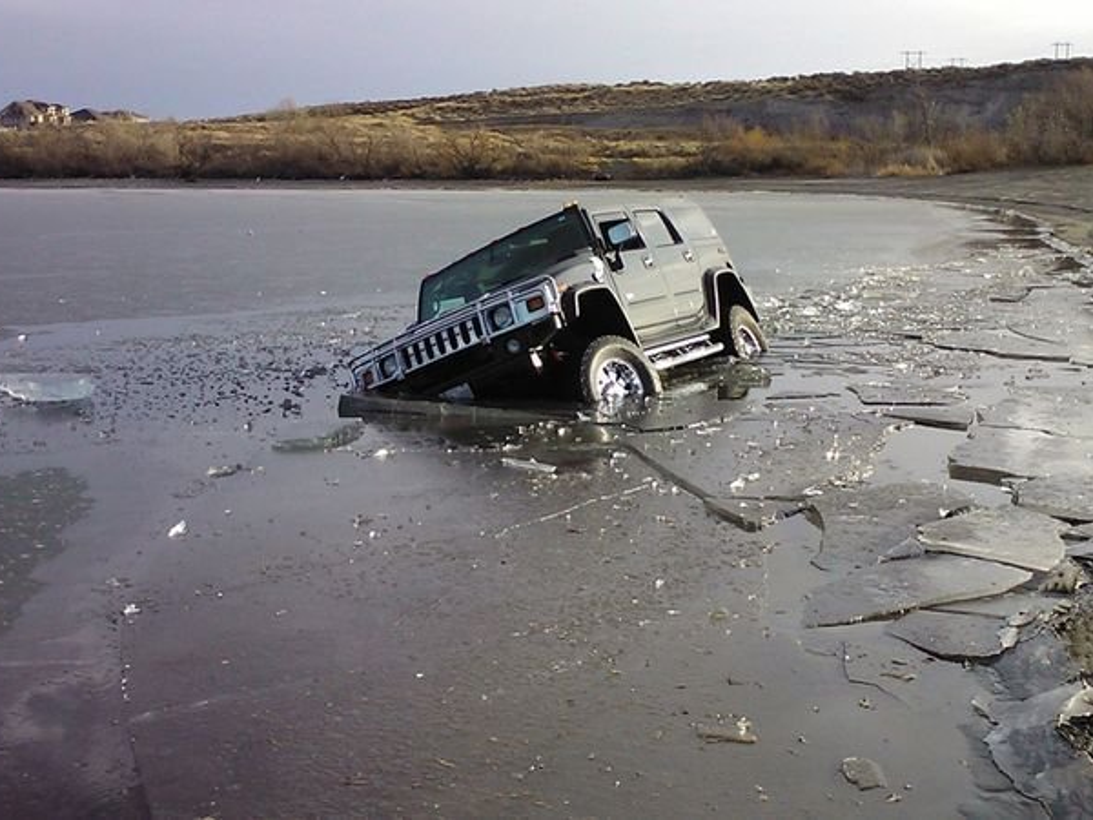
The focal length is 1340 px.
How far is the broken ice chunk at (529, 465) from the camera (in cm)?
902.3
